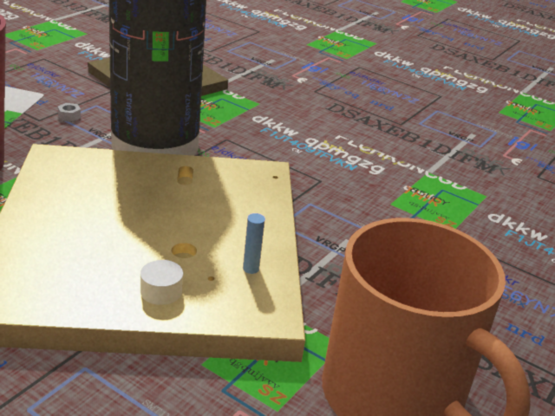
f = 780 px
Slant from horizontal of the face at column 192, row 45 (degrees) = 90
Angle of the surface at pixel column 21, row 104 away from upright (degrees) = 90
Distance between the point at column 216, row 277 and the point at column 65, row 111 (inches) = 10
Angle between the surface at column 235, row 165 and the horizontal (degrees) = 0
